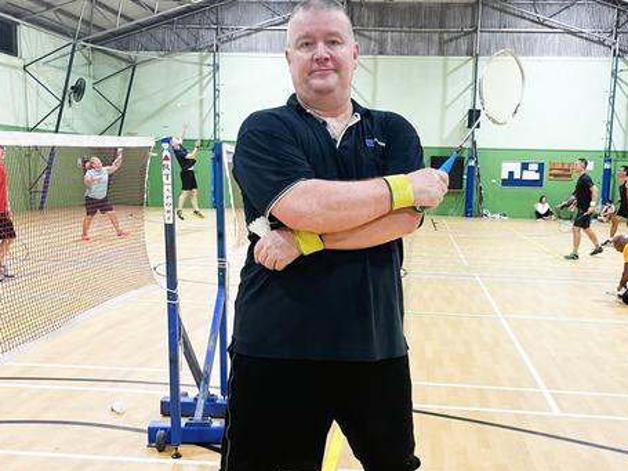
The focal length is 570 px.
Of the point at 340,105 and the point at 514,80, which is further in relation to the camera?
the point at 514,80

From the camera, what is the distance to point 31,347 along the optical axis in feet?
11.9

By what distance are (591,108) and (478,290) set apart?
17105 mm

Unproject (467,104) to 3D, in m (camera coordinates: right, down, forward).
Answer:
(6.34, -5.42, 23.43)

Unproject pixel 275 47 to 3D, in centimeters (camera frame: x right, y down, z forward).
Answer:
(-159, -781, 2405)

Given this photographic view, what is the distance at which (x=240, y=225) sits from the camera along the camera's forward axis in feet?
13.8

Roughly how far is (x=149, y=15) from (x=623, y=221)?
21363mm

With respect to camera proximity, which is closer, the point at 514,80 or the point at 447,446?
the point at 447,446

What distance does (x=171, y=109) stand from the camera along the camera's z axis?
82.7 feet

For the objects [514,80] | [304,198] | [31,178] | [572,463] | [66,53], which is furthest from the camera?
[66,53]

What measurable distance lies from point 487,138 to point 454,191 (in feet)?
8.38

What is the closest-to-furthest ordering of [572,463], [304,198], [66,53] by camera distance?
[304,198]
[572,463]
[66,53]

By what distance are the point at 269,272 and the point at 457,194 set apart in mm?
23170

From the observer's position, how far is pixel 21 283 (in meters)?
8.65

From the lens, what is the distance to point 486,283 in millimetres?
9809

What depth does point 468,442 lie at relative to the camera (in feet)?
12.9

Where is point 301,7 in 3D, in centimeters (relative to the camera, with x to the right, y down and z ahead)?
(-4, -75, 189)

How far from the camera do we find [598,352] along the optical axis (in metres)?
6.03

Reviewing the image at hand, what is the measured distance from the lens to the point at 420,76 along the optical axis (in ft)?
77.2

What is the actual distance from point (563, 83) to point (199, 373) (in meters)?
22.7

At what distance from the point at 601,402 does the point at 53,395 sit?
452 centimetres

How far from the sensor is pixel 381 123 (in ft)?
6.55

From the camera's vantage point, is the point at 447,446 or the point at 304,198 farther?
the point at 447,446
